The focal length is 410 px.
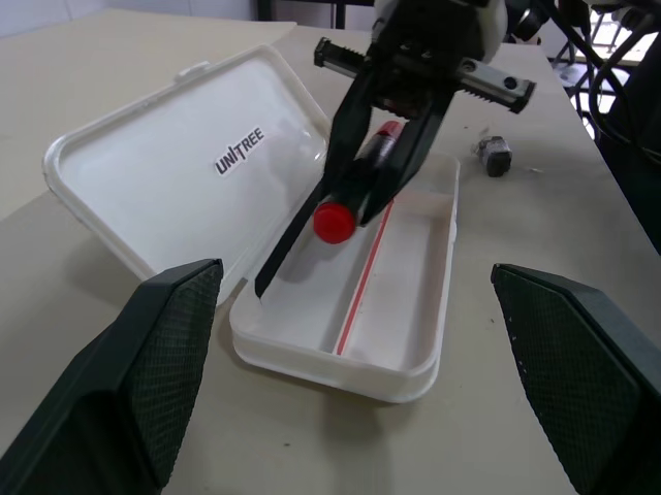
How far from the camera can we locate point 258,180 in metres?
0.229

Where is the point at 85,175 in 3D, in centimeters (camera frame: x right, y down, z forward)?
(-9.3, -2.8, 15.3)

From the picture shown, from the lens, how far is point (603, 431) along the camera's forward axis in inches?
2.48

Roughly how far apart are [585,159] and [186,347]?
1.194 ft

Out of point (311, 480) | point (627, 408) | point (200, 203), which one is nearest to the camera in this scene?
point (627, 408)

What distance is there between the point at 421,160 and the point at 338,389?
106 mm

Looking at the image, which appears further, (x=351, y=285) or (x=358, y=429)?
(x=351, y=285)

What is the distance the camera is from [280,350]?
0.502 feet

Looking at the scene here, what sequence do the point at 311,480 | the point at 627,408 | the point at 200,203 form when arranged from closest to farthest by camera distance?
1. the point at 627,408
2. the point at 311,480
3. the point at 200,203

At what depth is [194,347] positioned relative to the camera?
0.085 meters

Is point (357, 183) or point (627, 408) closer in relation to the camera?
point (627, 408)

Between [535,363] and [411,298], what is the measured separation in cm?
12.2

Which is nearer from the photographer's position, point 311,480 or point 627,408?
point 627,408

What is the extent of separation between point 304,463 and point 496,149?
0.822ft

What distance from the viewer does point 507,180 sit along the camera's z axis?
300 millimetres

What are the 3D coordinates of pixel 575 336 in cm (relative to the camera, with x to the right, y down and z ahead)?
(4.3, 1.5, 7.0)

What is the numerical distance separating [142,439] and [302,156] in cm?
23.0

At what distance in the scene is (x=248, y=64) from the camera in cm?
25.7

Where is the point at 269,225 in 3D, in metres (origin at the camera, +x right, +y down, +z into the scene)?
(-0.033, -0.014, 0.222)

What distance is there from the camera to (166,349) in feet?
0.230

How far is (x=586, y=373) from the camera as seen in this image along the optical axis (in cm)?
6.7

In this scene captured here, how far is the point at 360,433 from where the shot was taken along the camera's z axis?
15.3 centimetres

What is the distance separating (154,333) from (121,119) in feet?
0.471
